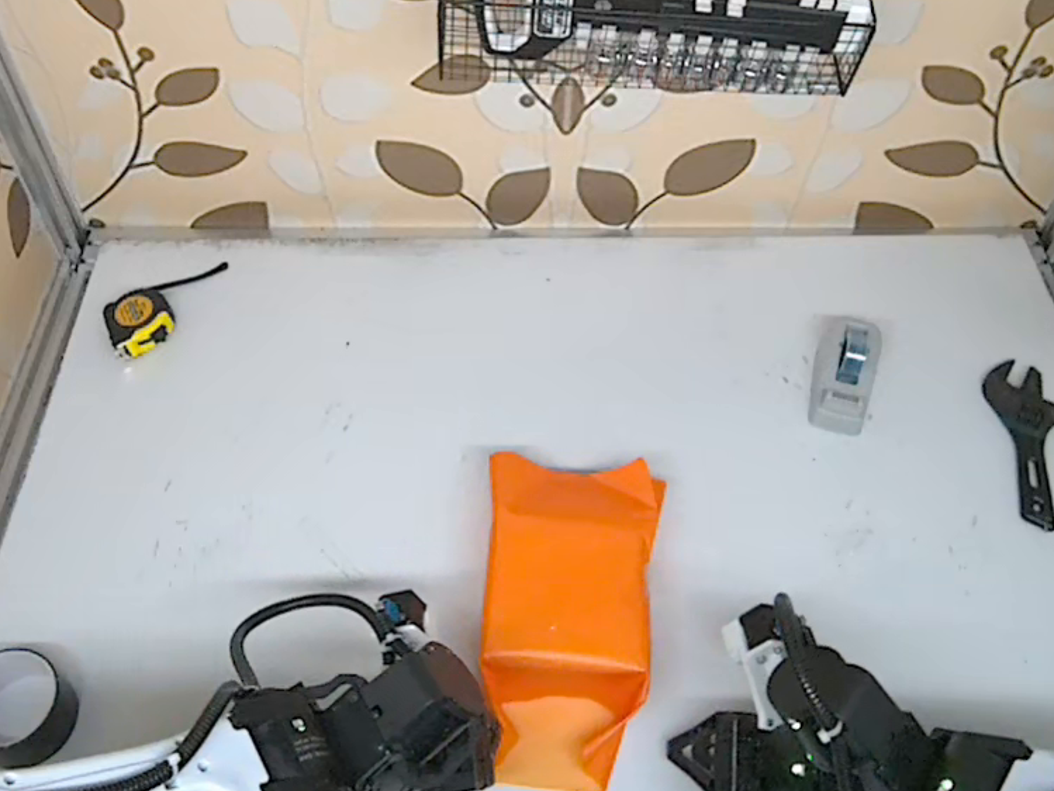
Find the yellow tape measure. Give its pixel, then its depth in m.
(135, 321), 1.104 m
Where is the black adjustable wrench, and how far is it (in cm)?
(1025, 406), 105.8 cm
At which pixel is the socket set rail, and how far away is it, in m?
(535, 2), 0.862 m
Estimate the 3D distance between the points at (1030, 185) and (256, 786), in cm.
107.5
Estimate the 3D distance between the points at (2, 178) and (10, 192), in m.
0.019
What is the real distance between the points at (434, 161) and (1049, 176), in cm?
70.7
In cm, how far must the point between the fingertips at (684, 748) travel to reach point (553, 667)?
12.6
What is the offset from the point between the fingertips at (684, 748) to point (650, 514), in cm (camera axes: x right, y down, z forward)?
-1.5, -17.7, 8.7
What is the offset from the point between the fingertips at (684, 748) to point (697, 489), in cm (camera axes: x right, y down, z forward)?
4.1, -18.9, 15.9
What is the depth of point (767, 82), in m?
0.910
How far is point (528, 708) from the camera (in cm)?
87.3
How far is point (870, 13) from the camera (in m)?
0.841
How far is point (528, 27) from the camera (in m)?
0.887
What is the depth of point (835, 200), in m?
1.226
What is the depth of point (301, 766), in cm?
60.1
